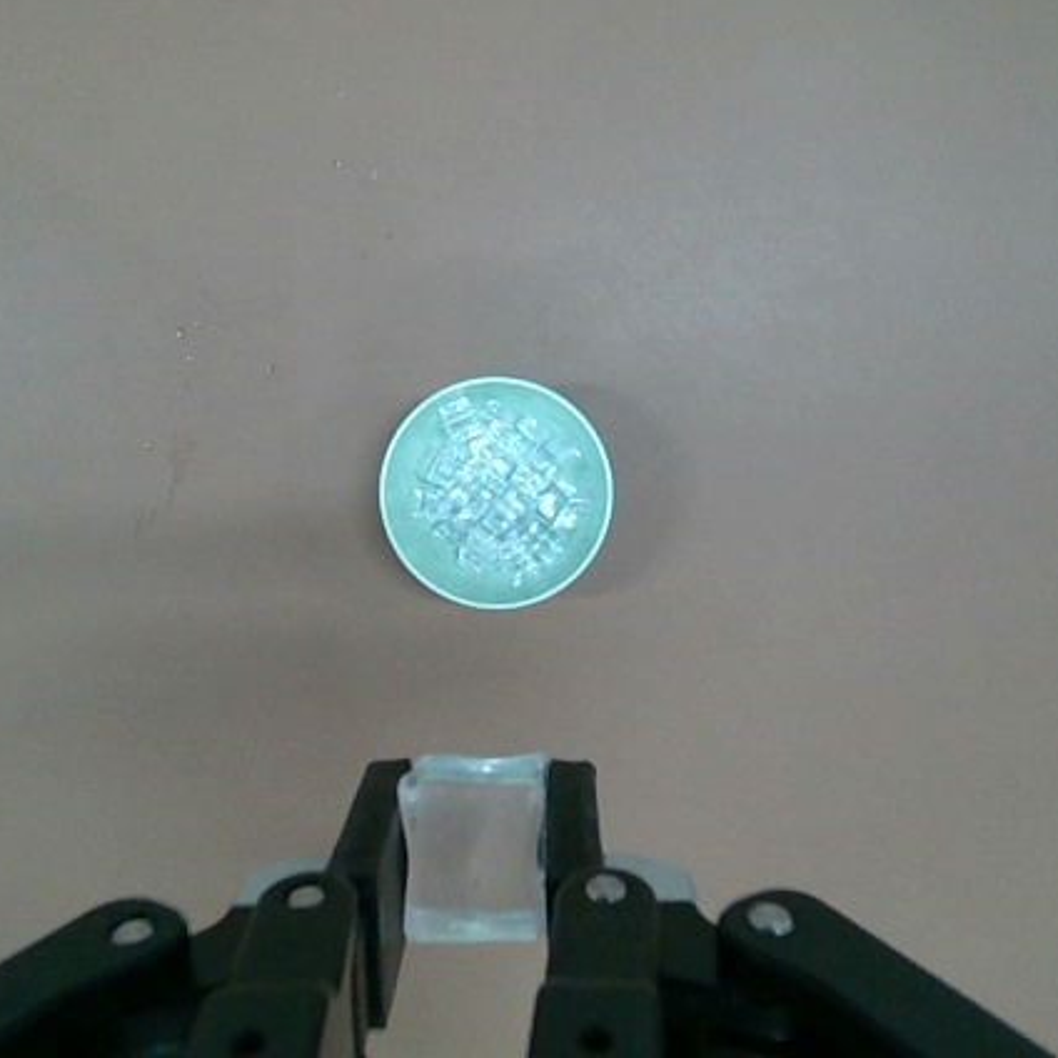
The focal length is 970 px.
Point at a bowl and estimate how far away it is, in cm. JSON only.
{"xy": [495, 470], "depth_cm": 58.4}
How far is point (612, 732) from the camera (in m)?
0.622
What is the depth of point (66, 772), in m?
0.629
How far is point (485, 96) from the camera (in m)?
0.587
